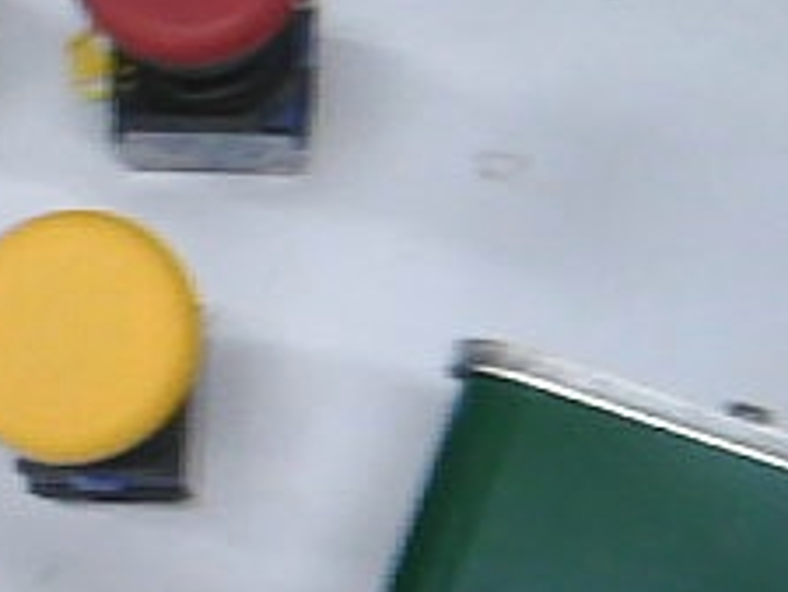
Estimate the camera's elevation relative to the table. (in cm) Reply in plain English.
It's 32.3 centimetres up.
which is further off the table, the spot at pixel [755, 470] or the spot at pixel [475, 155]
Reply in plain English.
The spot at pixel [755, 470] is higher.
